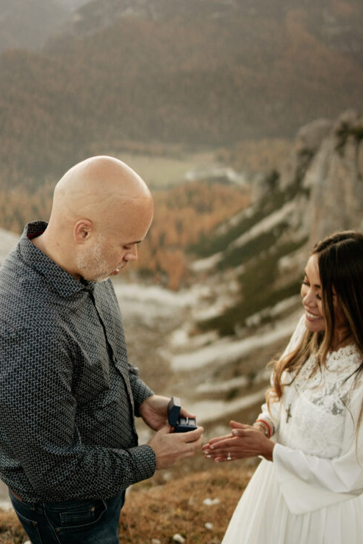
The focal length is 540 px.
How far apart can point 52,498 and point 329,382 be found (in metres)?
1.22

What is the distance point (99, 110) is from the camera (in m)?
24.4

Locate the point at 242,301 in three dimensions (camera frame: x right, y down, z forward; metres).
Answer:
(1.91, 0.91, 16.90)

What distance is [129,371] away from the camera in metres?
2.81

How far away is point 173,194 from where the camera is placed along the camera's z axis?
2268 cm

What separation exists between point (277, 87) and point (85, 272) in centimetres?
2606

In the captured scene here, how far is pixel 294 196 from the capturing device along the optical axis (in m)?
18.5

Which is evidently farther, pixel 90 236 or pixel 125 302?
pixel 125 302

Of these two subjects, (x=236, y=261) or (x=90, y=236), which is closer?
(x=90, y=236)

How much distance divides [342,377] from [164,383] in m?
13.2

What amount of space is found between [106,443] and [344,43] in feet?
92.9

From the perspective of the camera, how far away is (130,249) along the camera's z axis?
2.15 metres

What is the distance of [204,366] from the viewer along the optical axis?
15238mm

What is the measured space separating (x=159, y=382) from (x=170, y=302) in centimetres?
393

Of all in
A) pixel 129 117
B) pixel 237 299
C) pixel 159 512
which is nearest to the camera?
pixel 159 512

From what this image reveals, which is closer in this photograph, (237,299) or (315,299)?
(315,299)

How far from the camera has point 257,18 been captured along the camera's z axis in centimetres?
2666

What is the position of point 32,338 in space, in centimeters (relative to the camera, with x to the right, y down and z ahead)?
(-52, 23, 193)

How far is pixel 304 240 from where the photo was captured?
644 inches

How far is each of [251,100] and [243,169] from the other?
13.1 feet

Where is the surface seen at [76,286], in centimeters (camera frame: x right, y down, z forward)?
(-40, 6, 209)

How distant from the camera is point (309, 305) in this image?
2423 millimetres

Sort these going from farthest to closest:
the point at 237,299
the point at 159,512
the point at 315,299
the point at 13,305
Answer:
the point at 237,299, the point at 159,512, the point at 315,299, the point at 13,305
